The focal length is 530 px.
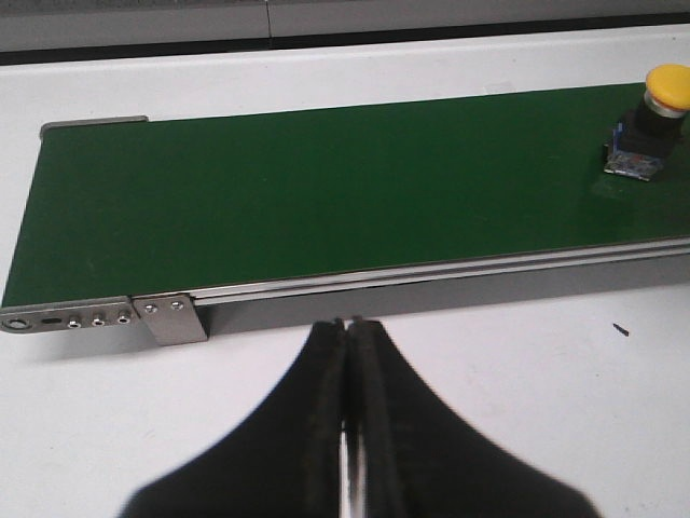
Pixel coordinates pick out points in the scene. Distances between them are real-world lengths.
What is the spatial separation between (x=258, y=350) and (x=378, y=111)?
0.661ft

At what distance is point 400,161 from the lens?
384 millimetres

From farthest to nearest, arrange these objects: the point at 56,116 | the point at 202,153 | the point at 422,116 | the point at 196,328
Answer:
the point at 56,116 → the point at 422,116 → the point at 202,153 → the point at 196,328

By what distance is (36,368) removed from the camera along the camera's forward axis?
0.364m

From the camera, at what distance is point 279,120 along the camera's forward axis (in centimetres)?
40.5

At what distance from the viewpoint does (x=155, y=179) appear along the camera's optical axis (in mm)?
371

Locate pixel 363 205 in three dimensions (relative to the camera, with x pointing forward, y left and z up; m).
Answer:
(0.361, -0.012, 0.020)

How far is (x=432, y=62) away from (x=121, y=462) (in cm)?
45.6

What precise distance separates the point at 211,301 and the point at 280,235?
0.060m

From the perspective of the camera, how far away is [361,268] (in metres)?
0.333

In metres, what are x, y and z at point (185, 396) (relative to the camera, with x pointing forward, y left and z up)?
(0.356, 0.107, -0.108)

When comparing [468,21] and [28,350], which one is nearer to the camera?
[28,350]

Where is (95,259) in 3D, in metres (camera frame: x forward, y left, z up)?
(0.334, 0.157, -0.015)

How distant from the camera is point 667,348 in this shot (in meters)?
0.384

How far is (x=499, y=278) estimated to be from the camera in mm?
413

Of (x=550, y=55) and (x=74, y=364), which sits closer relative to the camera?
(x=74, y=364)

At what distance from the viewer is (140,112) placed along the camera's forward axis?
1.654ft

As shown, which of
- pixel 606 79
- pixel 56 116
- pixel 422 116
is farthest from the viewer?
pixel 606 79

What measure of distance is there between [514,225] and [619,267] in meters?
0.129

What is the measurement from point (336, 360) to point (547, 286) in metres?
0.350

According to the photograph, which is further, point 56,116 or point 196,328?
point 56,116

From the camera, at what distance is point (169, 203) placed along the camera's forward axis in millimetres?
359

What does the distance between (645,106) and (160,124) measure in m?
0.337
